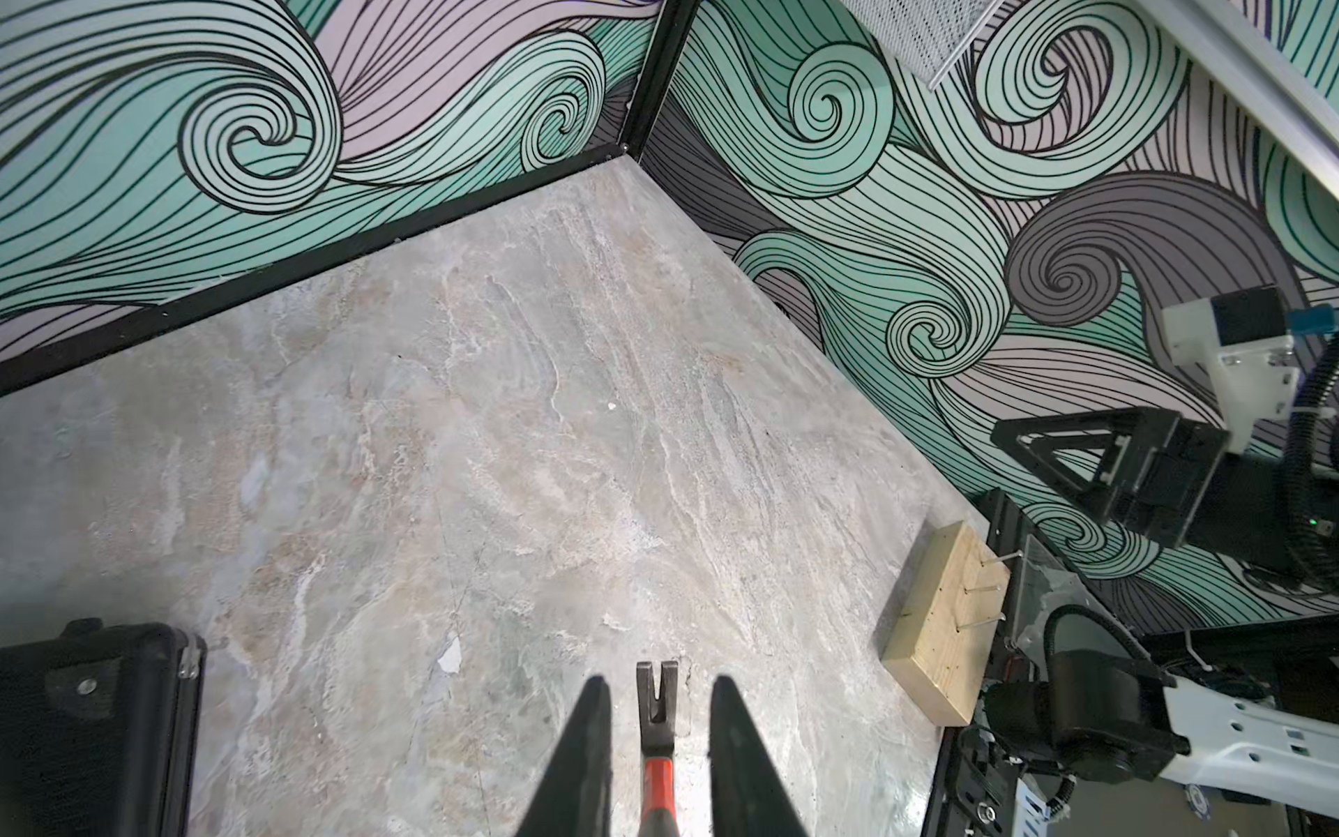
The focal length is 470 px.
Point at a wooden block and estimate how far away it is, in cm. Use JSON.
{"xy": [936, 655], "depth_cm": 46.3}
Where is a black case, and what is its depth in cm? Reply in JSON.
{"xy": [127, 768], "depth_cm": 21.7}
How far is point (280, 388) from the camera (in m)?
0.361
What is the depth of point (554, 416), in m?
0.444
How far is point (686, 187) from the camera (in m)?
0.711
